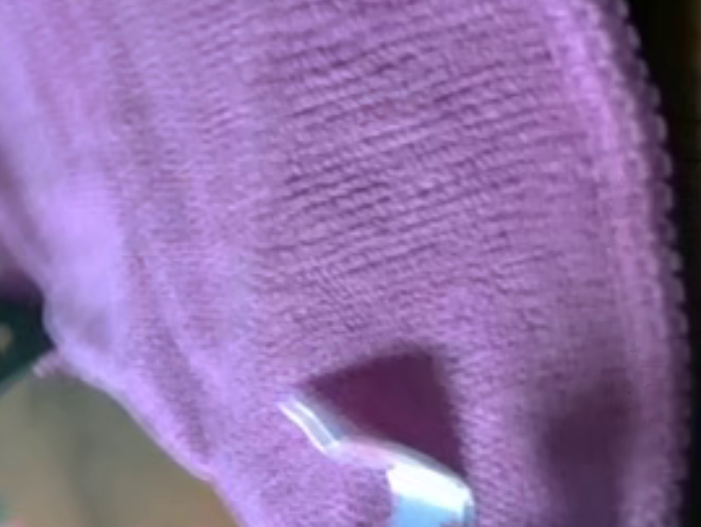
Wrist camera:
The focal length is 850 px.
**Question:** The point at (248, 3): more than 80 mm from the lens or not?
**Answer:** Yes

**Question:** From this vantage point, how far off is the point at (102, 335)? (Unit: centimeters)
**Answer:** 23.8 cm

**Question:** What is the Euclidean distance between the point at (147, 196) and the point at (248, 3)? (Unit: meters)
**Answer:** 0.078 m

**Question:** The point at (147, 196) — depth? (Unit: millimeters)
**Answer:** 184 mm

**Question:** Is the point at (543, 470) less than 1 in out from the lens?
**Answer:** No

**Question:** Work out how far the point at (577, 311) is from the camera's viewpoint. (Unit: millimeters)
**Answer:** 80 mm

